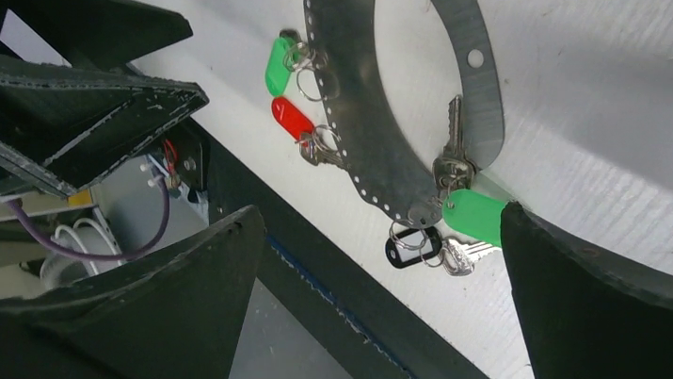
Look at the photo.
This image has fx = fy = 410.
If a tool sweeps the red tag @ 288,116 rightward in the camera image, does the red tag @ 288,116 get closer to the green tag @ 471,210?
yes
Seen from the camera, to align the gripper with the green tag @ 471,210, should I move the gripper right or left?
right
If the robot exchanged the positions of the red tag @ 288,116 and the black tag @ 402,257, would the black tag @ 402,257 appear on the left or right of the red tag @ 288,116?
left
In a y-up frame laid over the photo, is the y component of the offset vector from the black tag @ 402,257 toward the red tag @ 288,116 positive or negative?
positive
